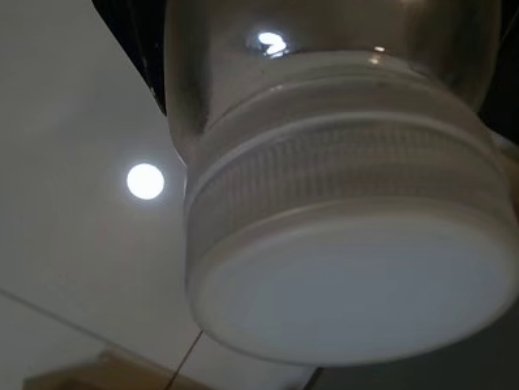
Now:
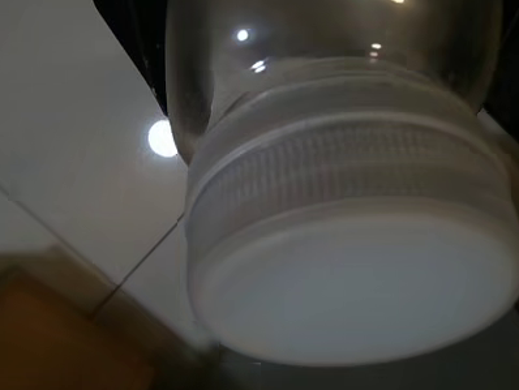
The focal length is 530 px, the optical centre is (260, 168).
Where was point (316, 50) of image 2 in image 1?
moved
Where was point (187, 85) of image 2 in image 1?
on the gripper
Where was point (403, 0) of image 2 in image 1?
moved
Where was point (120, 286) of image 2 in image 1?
[178, 372]
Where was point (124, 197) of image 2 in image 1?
[162, 286]
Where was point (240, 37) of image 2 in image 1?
moved
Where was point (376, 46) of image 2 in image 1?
moved
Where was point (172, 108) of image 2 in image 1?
on the gripper
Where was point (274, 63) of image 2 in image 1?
moved
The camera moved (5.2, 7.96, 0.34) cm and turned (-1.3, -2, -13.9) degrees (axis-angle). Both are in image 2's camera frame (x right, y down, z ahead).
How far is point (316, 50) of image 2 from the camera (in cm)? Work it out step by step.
In image 1: it moved, so can't triangulate
Estimated depth ≈ 6.6 cm
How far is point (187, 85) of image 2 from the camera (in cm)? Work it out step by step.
In image 1: it moves with the camera, so can't triangulate
Estimated depth ≈ 7.5 cm
